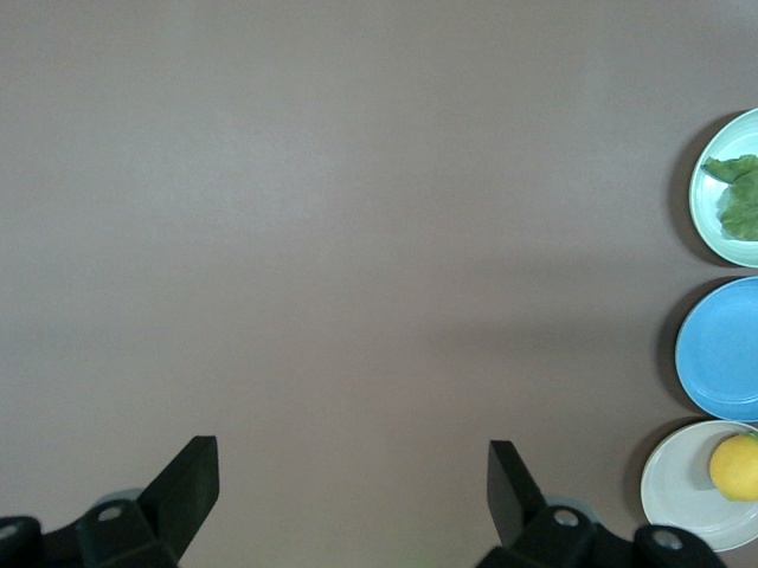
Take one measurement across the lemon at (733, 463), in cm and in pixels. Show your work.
Physical size ≈ 8.1 cm
Opposite edges: (733, 437), (733, 499)
Apparent size = 499 - 437 = 62 px
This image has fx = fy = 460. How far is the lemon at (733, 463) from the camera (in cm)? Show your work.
Distance from the camera = focal length × physical size / apparent size = 460 × 8.1 / 62 = 60.1 cm
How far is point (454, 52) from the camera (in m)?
0.567
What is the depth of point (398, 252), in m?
0.607
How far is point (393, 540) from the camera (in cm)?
67.3
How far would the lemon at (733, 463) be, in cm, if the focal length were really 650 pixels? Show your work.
Distance from the camera = focal length × physical size / apparent size = 650 × 8.1 / 62 = 84.9 cm
